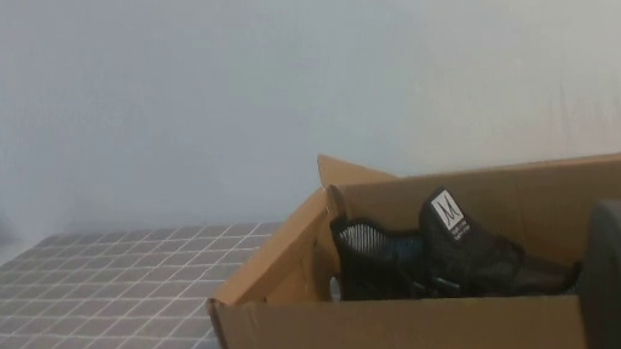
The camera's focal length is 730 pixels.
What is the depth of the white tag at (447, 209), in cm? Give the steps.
Physical size ≈ 3.0 cm
Endpoints: (438, 195), (457, 224)
Apparent size = sqrt((457 - 438)^2 + (224 - 195)^2) = 35 px
Depth = focal length * physical size / apparent size = 730 * 3.0 / 35 = 62.6 cm
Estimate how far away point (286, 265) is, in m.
0.612
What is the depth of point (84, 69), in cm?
100.6
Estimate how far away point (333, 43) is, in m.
0.855
